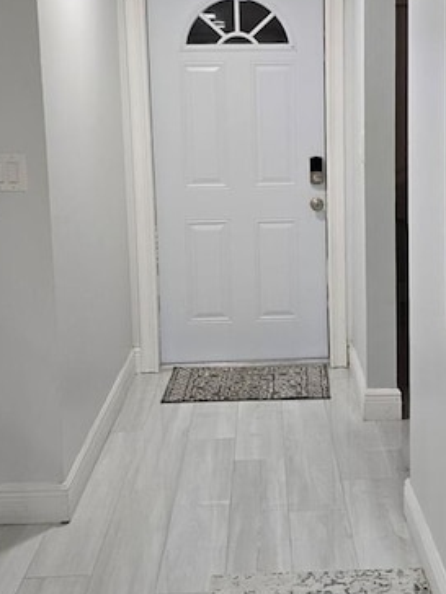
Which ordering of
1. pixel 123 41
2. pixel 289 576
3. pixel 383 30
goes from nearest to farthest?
1. pixel 289 576
2. pixel 383 30
3. pixel 123 41

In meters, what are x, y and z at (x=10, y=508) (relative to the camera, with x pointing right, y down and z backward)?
(-0.71, 0.70, -3.17)

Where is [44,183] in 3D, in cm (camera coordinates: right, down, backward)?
(-57, -37, -294)

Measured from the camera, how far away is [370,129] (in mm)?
3564

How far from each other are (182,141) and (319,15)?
921mm

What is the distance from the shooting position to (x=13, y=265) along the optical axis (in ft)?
9.88

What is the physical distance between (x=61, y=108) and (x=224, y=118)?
4.66 ft

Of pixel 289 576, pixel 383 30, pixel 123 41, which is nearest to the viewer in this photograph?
pixel 289 576

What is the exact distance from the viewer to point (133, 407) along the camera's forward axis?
4190 millimetres

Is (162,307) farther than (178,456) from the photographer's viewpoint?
Yes

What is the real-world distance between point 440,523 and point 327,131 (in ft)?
7.73

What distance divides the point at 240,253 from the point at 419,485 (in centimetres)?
203

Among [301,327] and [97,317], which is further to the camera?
[301,327]

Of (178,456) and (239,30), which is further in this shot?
(239,30)

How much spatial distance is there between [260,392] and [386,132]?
4.59 feet

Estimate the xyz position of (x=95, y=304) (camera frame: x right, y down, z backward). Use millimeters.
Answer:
(-510, 23, -3703)

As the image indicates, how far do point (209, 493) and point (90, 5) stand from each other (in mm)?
2004

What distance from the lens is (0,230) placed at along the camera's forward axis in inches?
118

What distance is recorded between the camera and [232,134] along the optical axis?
14.5 ft

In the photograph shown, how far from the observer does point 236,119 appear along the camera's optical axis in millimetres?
4406

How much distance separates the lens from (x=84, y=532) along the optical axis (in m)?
3.09

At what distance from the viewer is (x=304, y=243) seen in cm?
453

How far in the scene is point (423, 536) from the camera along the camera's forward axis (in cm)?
268
